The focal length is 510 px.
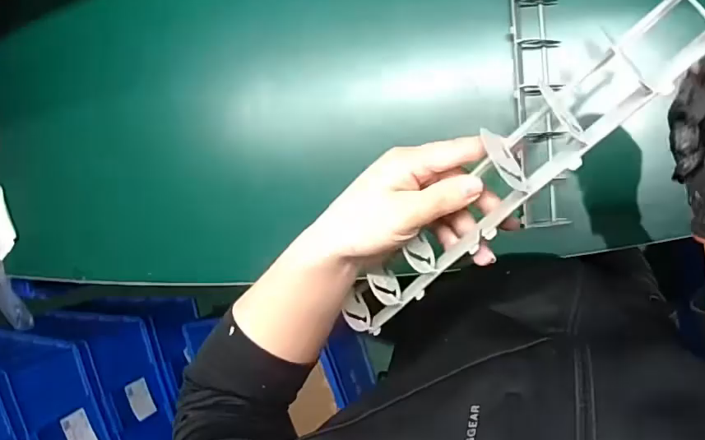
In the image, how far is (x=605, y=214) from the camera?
0.48 m

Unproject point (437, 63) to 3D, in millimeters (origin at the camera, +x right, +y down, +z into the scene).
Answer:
(89, -168, 518)

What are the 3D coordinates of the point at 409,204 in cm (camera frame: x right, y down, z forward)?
(3.5, -1.0, 31.1)

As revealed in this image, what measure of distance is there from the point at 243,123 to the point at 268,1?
157 mm

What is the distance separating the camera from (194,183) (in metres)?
0.62

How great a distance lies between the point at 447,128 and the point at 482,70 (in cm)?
7.2

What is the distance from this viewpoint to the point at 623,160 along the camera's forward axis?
0.47 metres

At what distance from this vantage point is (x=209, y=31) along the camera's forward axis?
0.61m

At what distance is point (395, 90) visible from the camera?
0.54 meters

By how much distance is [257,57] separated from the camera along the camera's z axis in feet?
1.95

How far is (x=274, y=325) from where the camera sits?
0.36 metres

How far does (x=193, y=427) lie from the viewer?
33.9 centimetres

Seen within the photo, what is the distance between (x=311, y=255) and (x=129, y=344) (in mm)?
1194

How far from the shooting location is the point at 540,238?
0.49 meters

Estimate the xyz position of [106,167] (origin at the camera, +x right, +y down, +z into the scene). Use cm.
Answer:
(-35.0, -5.5, 64.7)
